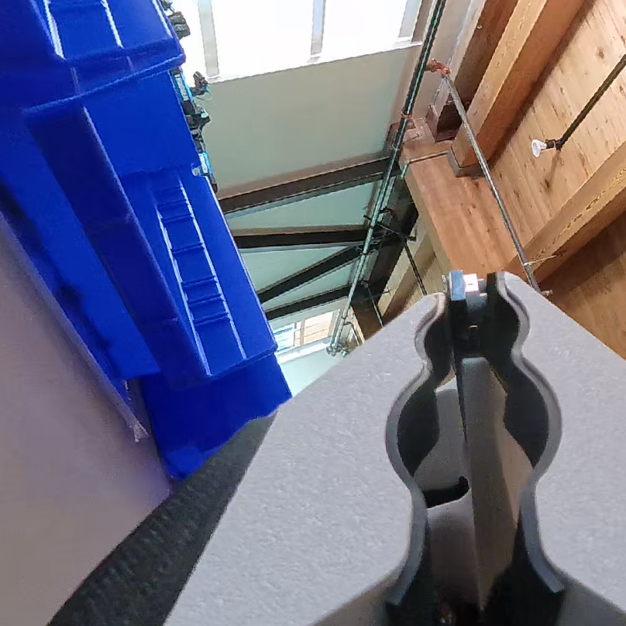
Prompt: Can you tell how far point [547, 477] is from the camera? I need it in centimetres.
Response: 7.7 centimetres

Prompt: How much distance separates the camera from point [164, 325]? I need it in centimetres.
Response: 42.5 centimetres

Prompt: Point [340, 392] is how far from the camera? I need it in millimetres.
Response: 101 millimetres

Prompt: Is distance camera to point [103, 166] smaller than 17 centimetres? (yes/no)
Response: no

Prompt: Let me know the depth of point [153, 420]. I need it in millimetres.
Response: 527 millimetres

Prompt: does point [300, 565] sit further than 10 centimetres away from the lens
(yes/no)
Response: no

